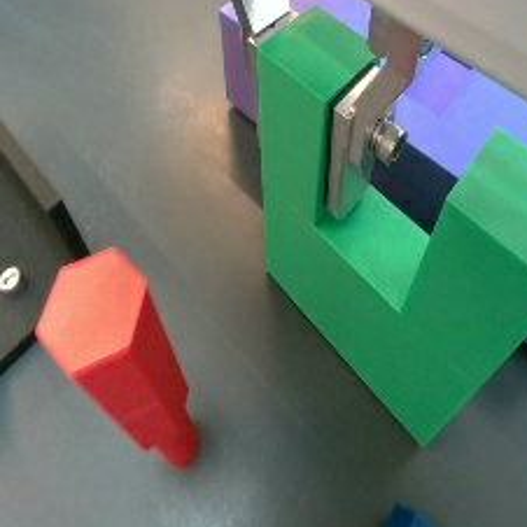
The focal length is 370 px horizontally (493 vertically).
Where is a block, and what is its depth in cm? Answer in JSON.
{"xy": [101, 322], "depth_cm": 7.5}
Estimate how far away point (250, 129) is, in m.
0.25
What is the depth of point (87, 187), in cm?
21.7
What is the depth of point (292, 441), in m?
0.16
